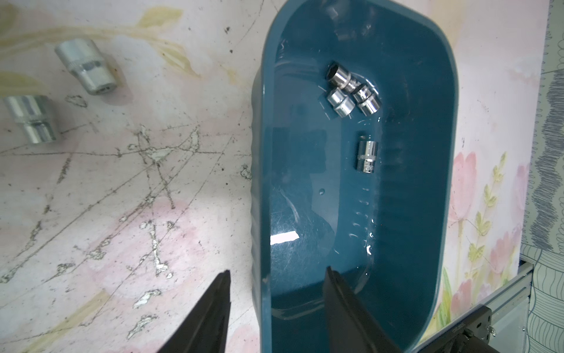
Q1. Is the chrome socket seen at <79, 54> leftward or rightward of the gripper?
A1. left

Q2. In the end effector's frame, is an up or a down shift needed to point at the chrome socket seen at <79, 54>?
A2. up

